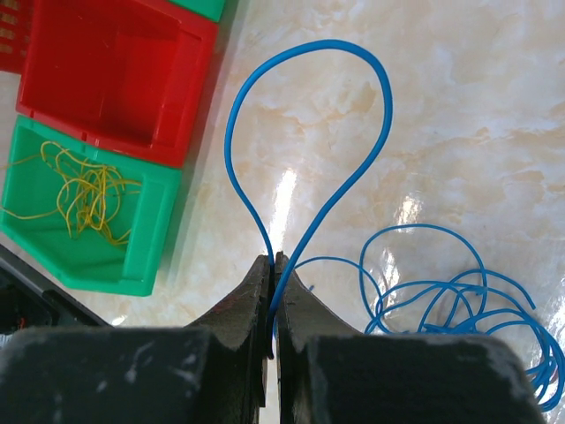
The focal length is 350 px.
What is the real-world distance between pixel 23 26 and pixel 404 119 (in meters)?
0.397

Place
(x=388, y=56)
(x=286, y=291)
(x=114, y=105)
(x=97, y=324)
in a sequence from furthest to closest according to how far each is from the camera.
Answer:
(x=97, y=324) → (x=114, y=105) → (x=388, y=56) → (x=286, y=291)

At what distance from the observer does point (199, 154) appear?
31.8 centimetres

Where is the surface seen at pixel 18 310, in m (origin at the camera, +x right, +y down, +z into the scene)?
(-0.356, 0.129, 0.463)

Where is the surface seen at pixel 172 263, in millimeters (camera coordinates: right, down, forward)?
(-107, 47, 336)

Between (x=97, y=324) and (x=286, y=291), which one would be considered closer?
(x=286, y=291)

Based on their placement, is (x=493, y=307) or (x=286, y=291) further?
(x=493, y=307)

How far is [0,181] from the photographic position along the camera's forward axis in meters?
0.520

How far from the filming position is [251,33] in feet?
0.947

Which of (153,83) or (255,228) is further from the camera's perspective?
(153,83)

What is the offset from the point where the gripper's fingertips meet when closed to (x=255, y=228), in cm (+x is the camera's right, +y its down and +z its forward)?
(-1.8, -0.9, 13.8)

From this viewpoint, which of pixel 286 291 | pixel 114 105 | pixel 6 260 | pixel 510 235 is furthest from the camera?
pixel 6 260

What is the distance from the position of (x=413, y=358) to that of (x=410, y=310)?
8.30 inches

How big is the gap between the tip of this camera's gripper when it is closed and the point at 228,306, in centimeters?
6.0

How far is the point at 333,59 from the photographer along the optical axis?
0.252m

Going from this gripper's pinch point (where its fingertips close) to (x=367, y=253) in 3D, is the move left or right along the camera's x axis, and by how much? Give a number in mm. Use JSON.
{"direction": "right", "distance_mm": 63}

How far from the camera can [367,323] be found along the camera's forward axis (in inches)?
9.42

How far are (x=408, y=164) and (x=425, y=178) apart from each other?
0.56 inches

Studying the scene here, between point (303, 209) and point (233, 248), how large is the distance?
7.5 cm

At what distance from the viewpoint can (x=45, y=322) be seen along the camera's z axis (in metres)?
0.438

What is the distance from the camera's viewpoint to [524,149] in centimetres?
19.3

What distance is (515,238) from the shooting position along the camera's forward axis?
0.196 metres

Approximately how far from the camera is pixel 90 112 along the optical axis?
37.6 centimetres

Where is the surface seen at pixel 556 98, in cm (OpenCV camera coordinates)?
(14.9, -6.3, 18.6)

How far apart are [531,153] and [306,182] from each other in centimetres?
14.1

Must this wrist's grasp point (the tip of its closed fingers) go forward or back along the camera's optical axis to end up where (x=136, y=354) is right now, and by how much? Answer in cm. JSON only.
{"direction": "back", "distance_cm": 11.7}

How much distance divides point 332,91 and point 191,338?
245mm
